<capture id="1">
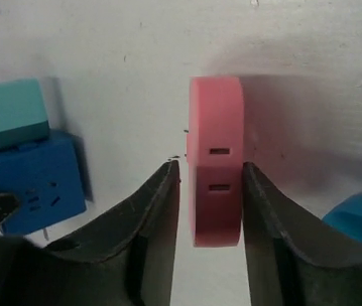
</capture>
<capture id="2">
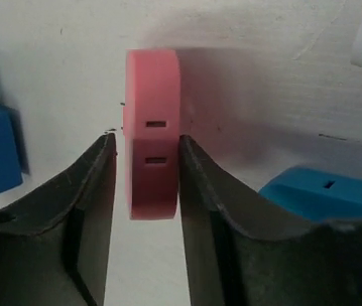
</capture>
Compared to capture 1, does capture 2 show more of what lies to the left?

no

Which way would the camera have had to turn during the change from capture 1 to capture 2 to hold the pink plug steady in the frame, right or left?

left

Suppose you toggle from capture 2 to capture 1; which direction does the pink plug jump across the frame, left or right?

right

